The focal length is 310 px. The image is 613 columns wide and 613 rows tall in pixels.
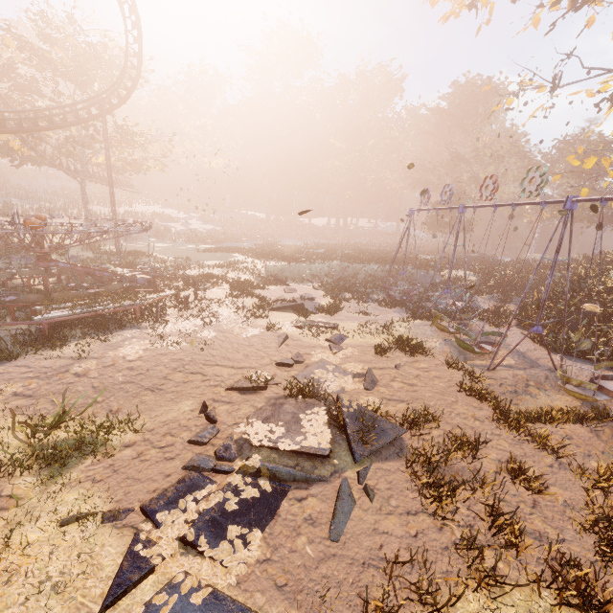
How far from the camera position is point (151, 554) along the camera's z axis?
14.9 feet

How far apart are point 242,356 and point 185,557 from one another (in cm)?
704

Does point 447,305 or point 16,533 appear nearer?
point 16,533

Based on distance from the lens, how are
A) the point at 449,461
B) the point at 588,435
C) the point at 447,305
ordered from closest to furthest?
the point at 449,461, the point at 588,435, the point at 447,305

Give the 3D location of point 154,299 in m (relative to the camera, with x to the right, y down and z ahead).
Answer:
(-7.16, -0.34, 14.45)

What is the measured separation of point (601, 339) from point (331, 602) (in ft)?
49.4

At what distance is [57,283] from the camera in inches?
802

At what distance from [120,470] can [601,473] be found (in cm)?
1035

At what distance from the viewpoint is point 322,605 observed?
4074mm

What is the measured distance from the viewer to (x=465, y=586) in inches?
161

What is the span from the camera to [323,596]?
4.12 meters

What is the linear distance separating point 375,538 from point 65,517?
506 cm

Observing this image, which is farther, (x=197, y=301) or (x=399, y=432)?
(x=197, y=301)

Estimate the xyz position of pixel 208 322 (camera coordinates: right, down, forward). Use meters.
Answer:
(-4.40, 0.71, 13.73)

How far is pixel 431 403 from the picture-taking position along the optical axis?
9031 mm

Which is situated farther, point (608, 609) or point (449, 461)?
point (449, 461)

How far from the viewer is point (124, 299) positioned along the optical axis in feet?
43.0

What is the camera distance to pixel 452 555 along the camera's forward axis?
4.88m

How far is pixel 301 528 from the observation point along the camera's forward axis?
16.9 feet

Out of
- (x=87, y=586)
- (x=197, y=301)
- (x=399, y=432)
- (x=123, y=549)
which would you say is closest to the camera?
(x=87, y=586)

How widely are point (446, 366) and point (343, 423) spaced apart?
592cm

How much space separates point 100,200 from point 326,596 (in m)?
64.0

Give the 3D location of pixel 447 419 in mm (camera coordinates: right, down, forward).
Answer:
(3850, 3067, 8352)
